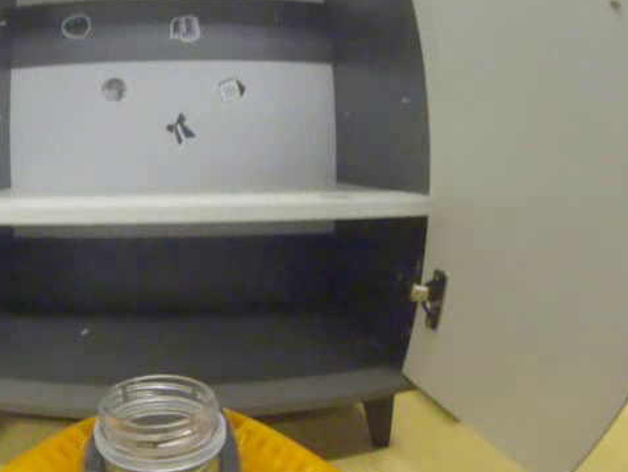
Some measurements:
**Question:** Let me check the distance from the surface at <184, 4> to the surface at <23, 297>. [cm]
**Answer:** roughly 55.8 cm

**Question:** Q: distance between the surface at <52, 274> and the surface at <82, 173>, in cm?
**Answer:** roughly 17.4 cm

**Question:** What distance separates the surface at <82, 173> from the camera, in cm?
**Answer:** roughly 52.3 cm

